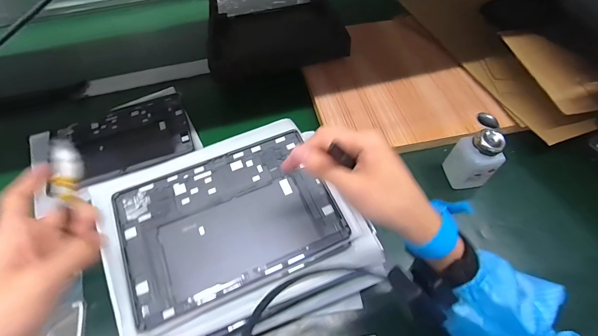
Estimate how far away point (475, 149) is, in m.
0.48
